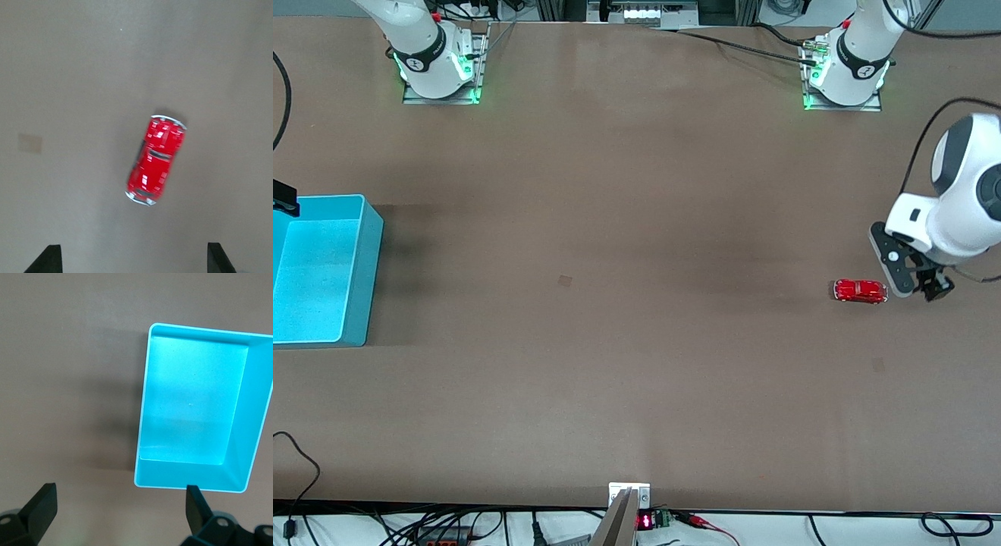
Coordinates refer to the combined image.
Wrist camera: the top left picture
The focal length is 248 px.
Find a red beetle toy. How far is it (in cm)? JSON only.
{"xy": [157, 160], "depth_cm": 28.8}
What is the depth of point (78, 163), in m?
0.312
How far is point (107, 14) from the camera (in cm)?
26.4
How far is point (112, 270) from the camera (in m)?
0.359
